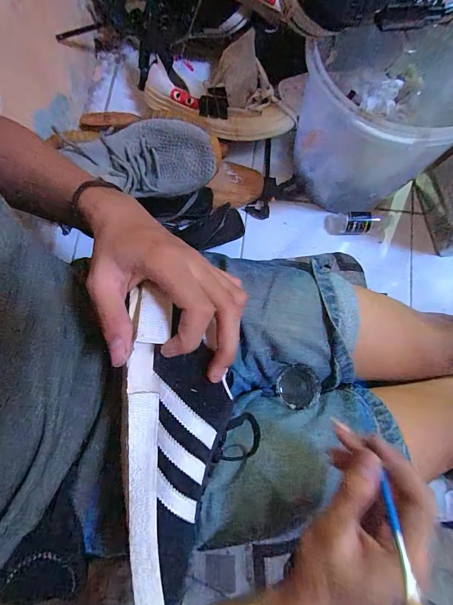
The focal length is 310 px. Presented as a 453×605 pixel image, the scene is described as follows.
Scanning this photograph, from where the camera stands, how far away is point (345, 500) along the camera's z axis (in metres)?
0.207

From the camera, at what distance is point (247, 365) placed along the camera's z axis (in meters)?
0.365

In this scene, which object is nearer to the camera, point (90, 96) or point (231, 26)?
point (231, 26)

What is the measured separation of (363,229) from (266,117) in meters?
0.249

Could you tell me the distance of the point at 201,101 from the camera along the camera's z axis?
52.0 cm

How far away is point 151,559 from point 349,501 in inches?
5.27

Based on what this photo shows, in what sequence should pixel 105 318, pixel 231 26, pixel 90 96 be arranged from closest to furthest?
1. pixel 105 318
2. pixel 231 26
3. pixel 90 96

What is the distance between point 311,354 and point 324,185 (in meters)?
0.328

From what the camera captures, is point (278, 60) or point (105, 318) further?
point (278, 60)

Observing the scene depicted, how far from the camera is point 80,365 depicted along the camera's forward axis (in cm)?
24.5

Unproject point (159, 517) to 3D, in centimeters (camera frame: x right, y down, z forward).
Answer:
(-4.4, 14.3, 20.5)

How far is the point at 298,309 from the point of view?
0.359m

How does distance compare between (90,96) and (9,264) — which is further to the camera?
(90,96)

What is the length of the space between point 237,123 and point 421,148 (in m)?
0.279

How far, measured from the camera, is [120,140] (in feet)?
1.454

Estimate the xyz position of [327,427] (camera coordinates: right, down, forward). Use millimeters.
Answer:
(106, 132, 326)

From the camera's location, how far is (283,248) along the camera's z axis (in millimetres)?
568

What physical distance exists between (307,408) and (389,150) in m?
0.384

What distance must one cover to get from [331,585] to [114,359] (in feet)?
0.685

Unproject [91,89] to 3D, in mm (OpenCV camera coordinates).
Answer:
(-272, -428, 620)

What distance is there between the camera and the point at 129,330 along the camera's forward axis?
20.1cm

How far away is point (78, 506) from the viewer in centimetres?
27.2

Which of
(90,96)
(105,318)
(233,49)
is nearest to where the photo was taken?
(105,318)
